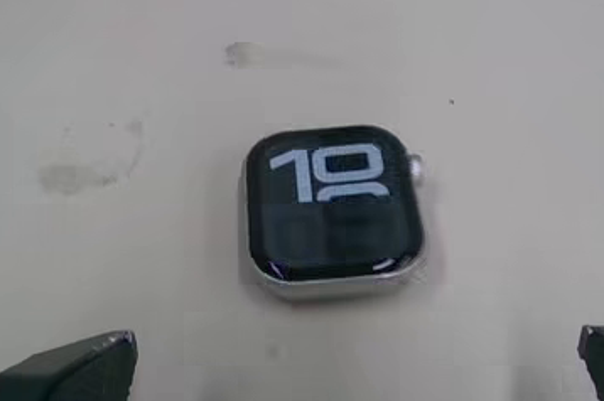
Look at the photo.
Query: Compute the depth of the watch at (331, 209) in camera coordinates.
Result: 133 mm
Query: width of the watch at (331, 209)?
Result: 35 mm
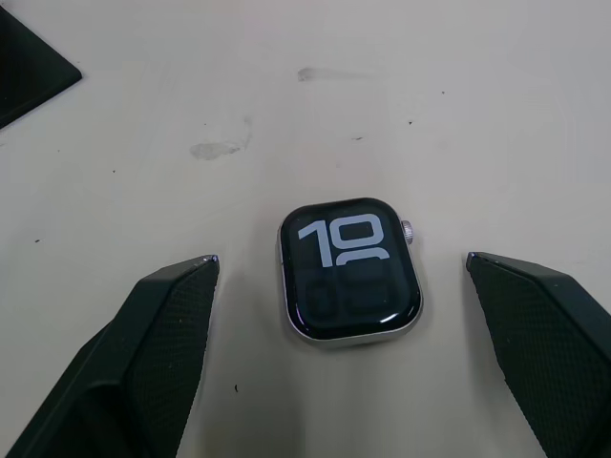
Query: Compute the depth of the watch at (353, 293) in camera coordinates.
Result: 97 mm
